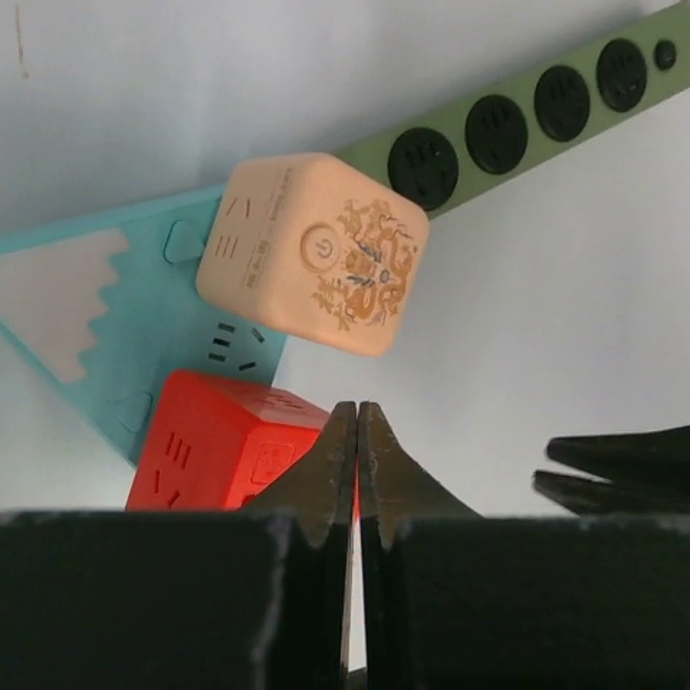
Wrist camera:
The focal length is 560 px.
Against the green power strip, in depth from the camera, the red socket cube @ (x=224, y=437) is closer.
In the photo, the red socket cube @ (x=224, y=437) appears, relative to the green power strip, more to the left.
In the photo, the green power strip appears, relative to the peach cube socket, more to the right.
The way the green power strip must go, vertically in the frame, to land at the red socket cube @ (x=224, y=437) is down.
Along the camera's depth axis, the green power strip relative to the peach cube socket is farther.
